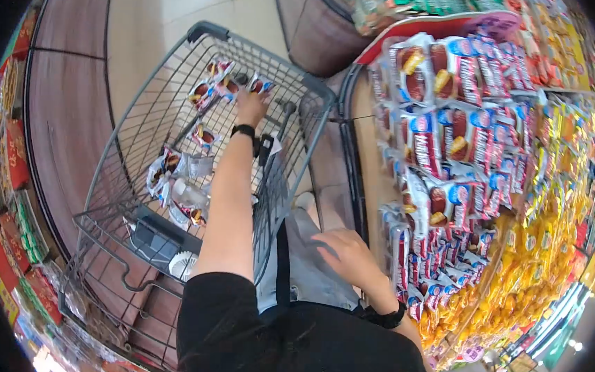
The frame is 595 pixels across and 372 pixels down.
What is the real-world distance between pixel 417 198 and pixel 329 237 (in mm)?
155

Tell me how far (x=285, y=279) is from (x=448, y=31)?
0.58 m

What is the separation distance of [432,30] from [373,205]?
1.290 feet

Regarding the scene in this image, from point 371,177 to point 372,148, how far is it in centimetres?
6.8

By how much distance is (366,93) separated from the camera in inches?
15.38

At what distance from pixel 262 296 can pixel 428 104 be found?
48.2 cm

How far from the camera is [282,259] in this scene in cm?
52.1

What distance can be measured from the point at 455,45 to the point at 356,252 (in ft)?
1.08

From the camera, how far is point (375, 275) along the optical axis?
0.31 m

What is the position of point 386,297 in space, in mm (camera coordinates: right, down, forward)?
(148, 188, 303)

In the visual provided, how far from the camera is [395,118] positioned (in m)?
0.29

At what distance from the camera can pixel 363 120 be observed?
41.4cm

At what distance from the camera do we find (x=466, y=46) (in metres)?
0.15

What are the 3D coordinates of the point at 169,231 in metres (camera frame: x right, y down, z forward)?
(-0.315, 0.112, 0.449)

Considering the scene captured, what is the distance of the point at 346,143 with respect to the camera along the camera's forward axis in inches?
17.52

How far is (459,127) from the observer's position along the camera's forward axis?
221 millimetres

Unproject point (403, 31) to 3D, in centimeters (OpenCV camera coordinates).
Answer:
(15.1, -22.4, 22.1)

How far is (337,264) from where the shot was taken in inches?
12.82
